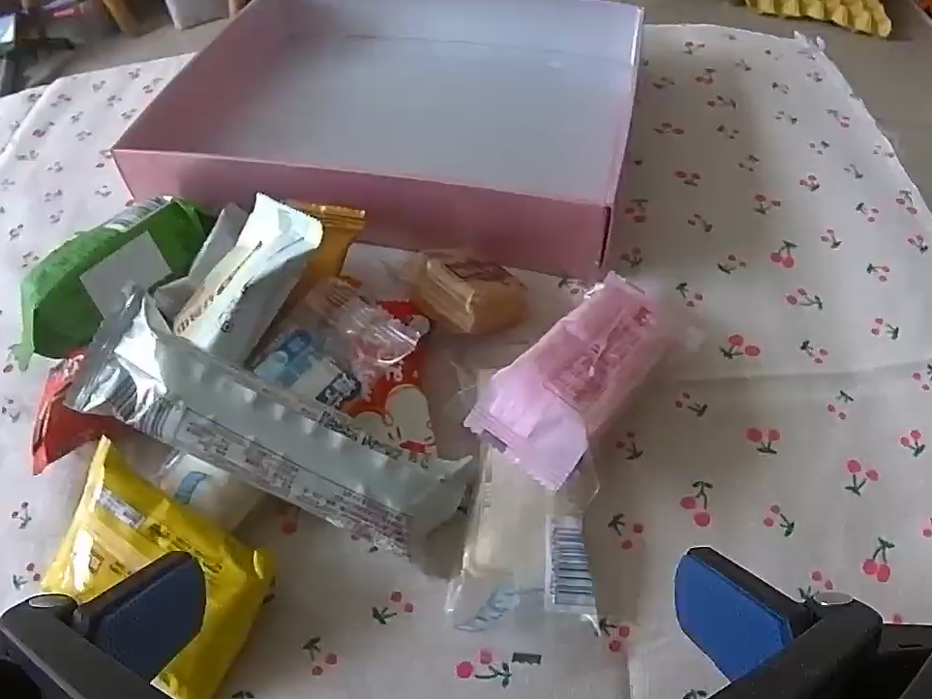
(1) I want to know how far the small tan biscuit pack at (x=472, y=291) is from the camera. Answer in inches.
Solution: About 10.6 inches.
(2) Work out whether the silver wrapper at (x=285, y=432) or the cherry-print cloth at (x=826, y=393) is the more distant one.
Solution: The cherry-print cloth.
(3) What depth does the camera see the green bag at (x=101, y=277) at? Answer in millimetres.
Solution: About 276 millimetres.
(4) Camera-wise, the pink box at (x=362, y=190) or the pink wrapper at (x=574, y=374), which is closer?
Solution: The pink wrapper.
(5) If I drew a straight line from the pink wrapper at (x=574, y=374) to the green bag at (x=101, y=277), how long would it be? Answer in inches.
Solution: About 7.6 inches.
